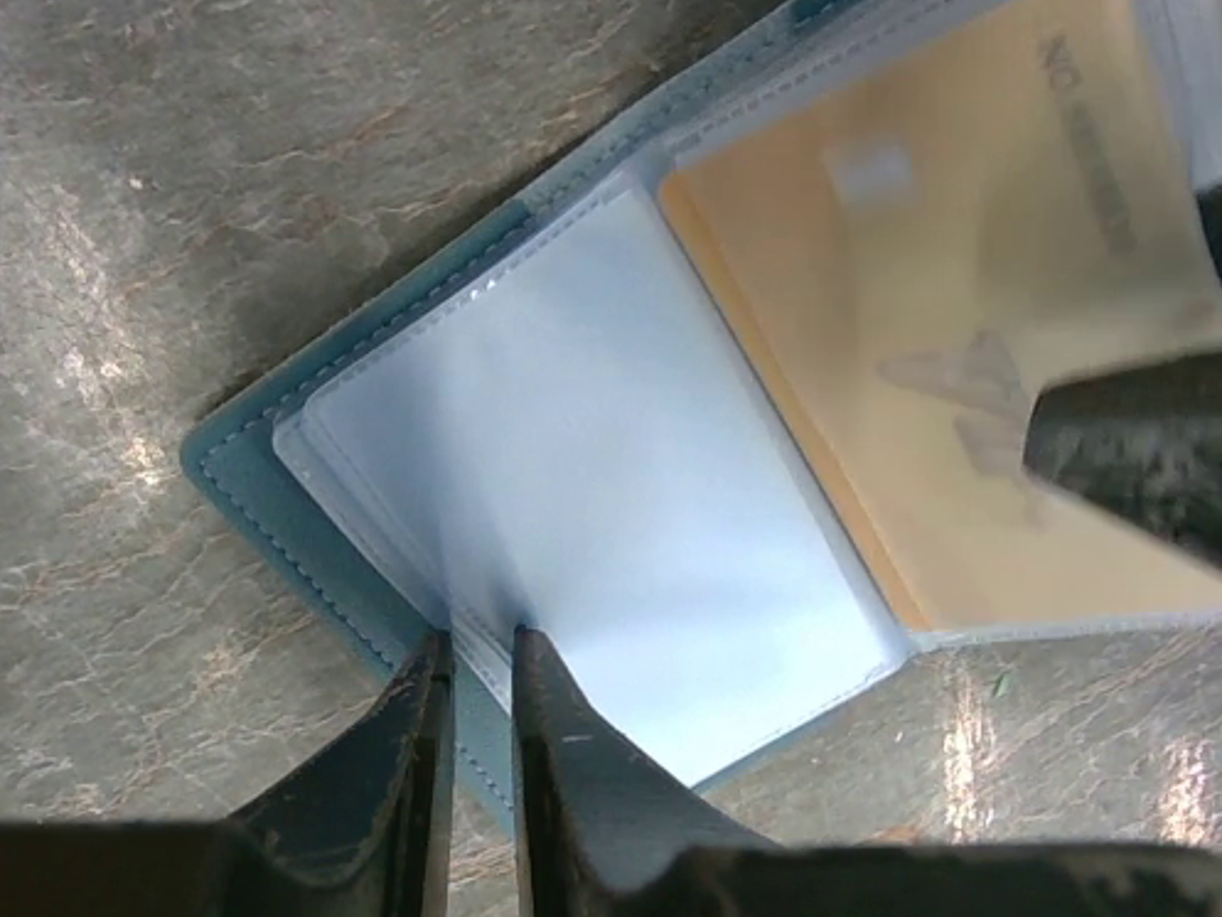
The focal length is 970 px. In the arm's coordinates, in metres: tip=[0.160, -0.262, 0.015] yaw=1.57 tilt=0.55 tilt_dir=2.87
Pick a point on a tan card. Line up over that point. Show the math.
Tan card: pixel (962, 232)
Spot straight below the gripper: (479, 659)
Gap right in the image ~ 0.058 m
Gap up in the image ~ 0.064 m
Image right, in the arm's axes = (cos(yaw), sin(yaw)) = (cos(1.57), sin(1.57)) = (0.001, 1.000)
Image up, in the arm's axes = (-sin(yaw), cos(yaw)) = (-1.000, 0.001)
Move = gap right * image right + gap up * image up = 0.058 * (0.001, 1.000) + 0.064 * (-1.000, 0.001) = (-0.064, 0.058) m
Target = tip + move = (0.160, -0.262) + (-0.064, 0.058) = (0.096, -0.204) m
Length of the move = sqrt((-0.064)**2 + 0.058**2) = 0.086 m
Lined up before the move (within 0.02 m)? 0.086 >= 0.02, so no
